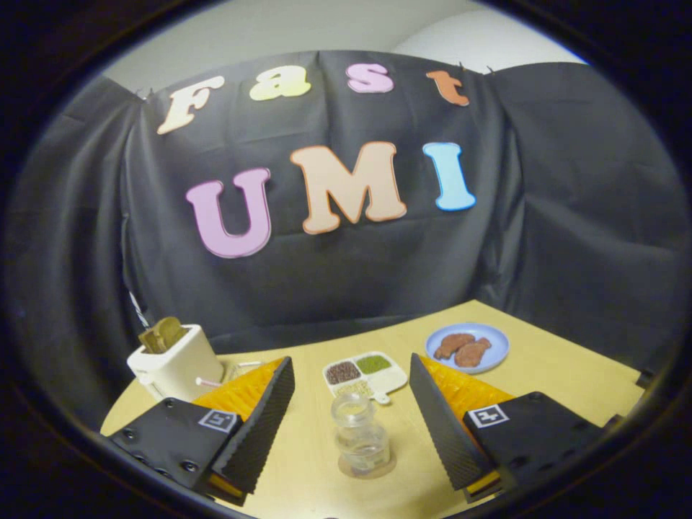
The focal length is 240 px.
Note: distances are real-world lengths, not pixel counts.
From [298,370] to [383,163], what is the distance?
28.49 inches

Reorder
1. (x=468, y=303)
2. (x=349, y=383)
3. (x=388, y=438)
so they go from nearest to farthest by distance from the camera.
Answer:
(x=388, y=438), (x=349, y=383), (x=468, y=303)

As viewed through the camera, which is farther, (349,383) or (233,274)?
(233,274)

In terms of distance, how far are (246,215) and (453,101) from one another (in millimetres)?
977

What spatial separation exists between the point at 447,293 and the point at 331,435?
0.679 metres

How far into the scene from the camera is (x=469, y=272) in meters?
0.773

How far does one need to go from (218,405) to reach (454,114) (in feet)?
3.627

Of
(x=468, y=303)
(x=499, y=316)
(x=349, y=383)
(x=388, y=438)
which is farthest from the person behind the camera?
(x=468, y=303)

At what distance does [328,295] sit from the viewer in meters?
0.759

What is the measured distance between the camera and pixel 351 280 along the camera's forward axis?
76.0cm

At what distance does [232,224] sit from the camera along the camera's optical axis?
694 mm

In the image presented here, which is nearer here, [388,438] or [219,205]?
[388,438]

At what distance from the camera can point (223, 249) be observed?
0.698m

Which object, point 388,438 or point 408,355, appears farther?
point 408,355

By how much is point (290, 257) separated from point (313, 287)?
130 mm

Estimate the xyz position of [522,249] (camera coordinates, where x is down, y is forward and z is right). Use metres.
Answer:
(-0.059, 0.787, 0.735)

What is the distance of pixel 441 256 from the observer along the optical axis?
0.784m

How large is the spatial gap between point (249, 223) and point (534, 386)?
0.885m

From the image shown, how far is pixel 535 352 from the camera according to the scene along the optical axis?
1.201 feet

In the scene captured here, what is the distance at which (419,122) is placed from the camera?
70.7cm

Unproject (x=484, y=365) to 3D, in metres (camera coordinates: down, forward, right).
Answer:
(0.235, 0.361, 0.268)

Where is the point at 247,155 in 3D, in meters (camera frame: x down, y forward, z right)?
(-0.395, 0.663, -0.328)

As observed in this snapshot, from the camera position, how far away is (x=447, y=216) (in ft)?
2.512
